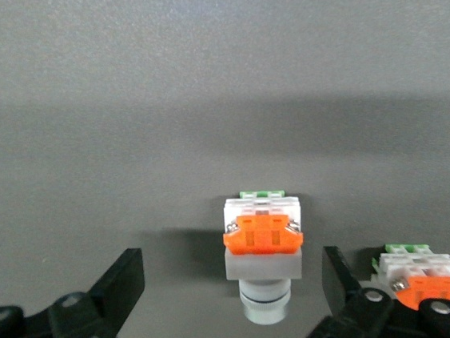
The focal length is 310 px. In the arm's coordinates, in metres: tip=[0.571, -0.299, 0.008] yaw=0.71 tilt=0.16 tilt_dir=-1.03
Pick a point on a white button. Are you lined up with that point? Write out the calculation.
White button: at (262, 253)
Spot straight below the gripper: (233, 268)
Error right in the picture: about 0.016 m
Error up in the picture: about 0.018 m
Picture right, in the arm's axes = (cos(yaw), sin(yaw)) = (cos(0.71), sin(0.71)) = (0.758, 0.652)
Picture up, in the arm's axes = (-sin(yaw), cos(yaw)) = (-0.652, 0.758)
Move = error right * picture right + error up * picture up = 0.016 * (0.758, 0.652) + 0.018 * (-0.652, 0.758) = (0.000, 0.024) m
Goal = tip + move = (0.571, -0.299) + (0.000, 0.024) = (0.571, -0.275) m
Length of the move = sqrt(0.000^2 + 0.024^2) = 0.024 m
Lined up (within 0.02 m)? 0.024 >= 0.02, so no
